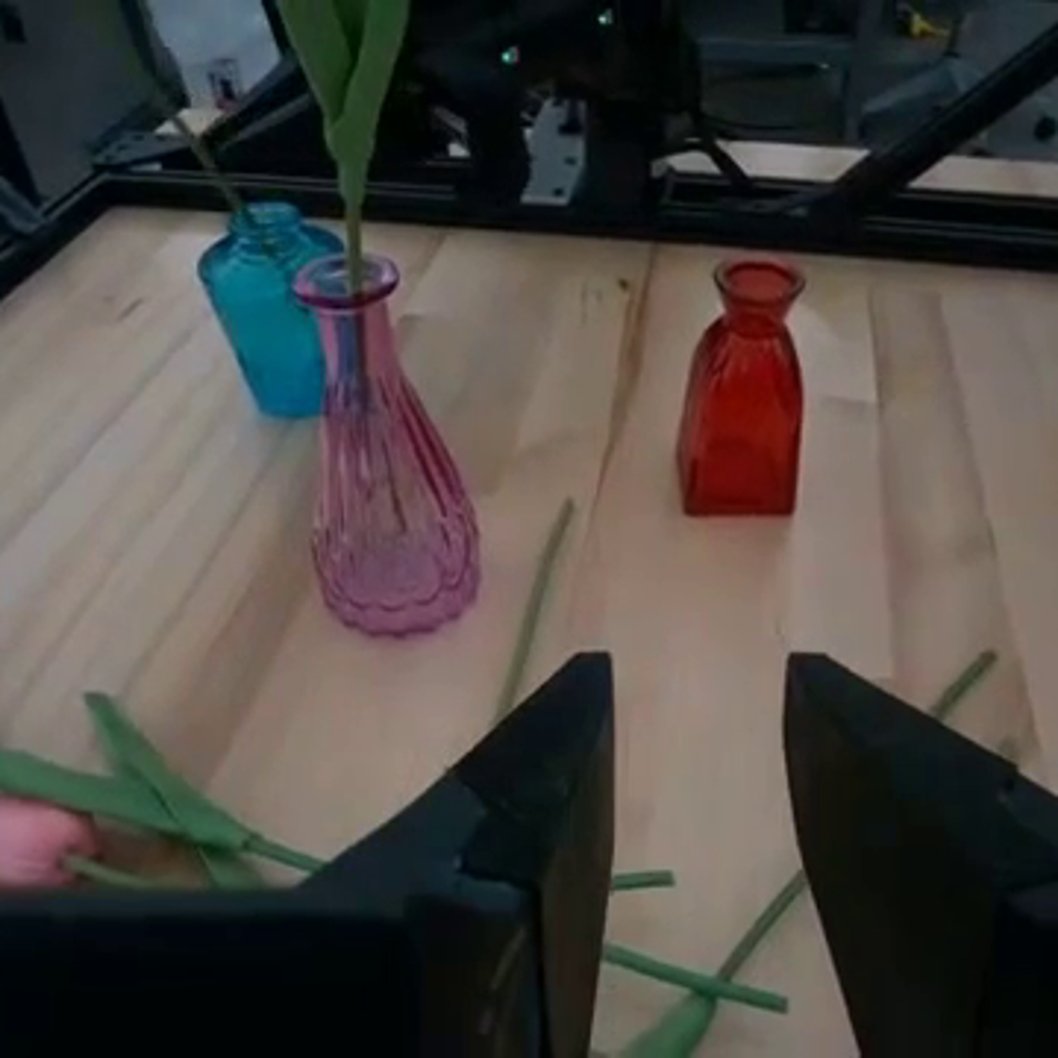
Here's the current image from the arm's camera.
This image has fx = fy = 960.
Q1. What's the grasp width for the red vase at <742, 427>?
A1. Roughly 0.048 meters.

Q2. Depth to the red vase at <742, 427>, please.
A2. It's roughly 0.416 meters from the lens.

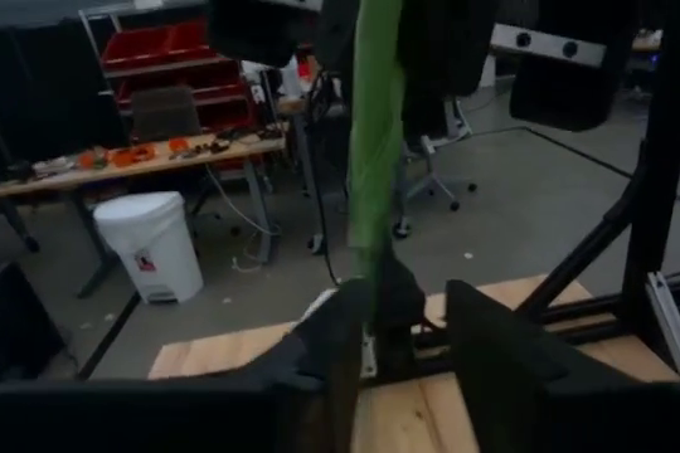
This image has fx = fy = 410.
Q3. Depth to the white bin at <139, 219>, please.
A3. It's roughly 2.127 meters from the lens.

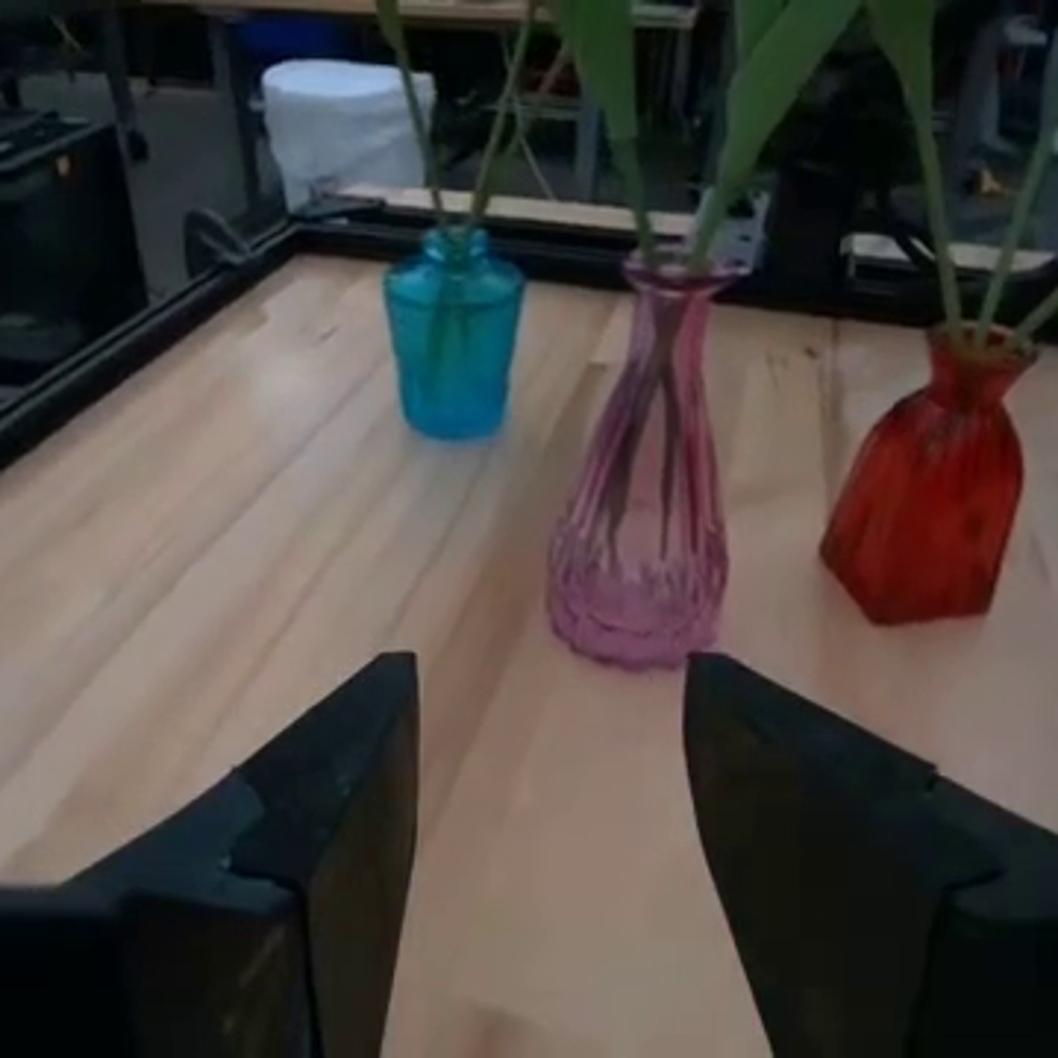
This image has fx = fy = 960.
Q4. Depth to the red vase at <918, 533>, please.
A4. It's roughly 0.351 meters from the lens.

